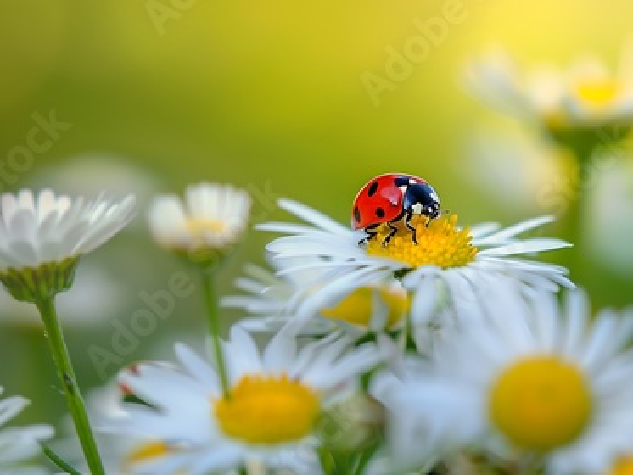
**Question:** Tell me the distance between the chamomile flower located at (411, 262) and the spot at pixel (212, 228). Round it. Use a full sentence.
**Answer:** From the chamomile flower located at (411, 262) to the spot at pixel (212, 228) it is 4 centimeters.

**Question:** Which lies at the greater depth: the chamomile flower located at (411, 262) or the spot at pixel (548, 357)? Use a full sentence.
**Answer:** In terms of distance to the camera, between the chamomile flower located at (411, 262) and the spot at pixel (548, 357) the larger belongs to the chamomile flower located at (411, 262).

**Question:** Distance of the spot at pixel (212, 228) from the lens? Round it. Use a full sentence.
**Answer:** The spot at pixel (212, 228) lies at roughly 21 centimeters from the camera.

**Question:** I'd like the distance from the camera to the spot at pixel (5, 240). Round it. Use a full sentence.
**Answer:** The camera sees the spot at pixel (5, 240) at a depth of 17 centimeters.

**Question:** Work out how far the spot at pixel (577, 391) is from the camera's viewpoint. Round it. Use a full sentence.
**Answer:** In camera coordinates, the spot at pixel (577, 391) has a depth of 14 centimeters.

